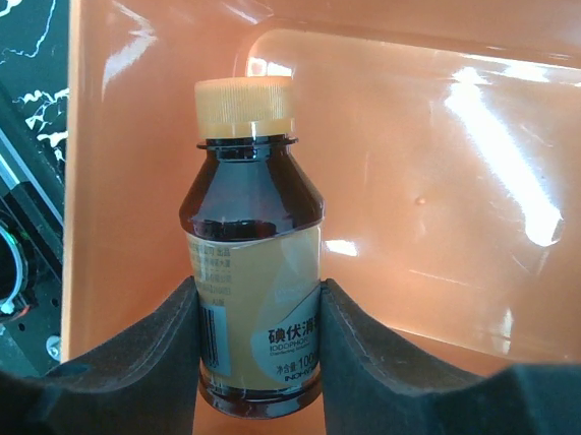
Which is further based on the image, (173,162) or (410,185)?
(410,185)

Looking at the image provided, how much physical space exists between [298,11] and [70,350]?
18.2 cm

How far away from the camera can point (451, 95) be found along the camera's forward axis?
21.2cm

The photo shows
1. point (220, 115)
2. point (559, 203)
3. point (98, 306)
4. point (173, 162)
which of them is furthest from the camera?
point (559, 203)

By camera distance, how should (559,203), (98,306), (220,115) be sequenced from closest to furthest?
(220,115), (98,306), (559,203)

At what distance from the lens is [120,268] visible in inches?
6.00

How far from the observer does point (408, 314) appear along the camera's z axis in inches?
9.47

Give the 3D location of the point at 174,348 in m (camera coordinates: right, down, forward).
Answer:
(-0.023, 0.026, 0.085)

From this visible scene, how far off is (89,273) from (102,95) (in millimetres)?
56

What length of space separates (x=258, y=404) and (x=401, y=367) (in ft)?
0.218

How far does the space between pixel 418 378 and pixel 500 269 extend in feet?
0.584

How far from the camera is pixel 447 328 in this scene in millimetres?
238

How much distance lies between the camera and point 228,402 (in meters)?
0.129

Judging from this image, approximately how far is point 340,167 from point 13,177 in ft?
0.715

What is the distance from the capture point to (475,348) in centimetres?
23.6

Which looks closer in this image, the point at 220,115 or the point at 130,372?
the point at 130,372

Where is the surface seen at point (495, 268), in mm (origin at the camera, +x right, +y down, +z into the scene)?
(102, 26, 225)

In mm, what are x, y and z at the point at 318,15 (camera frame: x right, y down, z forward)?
(14, -98, 217)

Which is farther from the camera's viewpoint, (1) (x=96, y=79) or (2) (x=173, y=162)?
(2) (x=173, y=162)

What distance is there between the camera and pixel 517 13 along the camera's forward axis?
0.654ft

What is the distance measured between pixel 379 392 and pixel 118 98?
0.380 feet

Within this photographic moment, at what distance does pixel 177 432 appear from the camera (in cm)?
8.8

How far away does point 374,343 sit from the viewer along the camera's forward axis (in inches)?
3.52
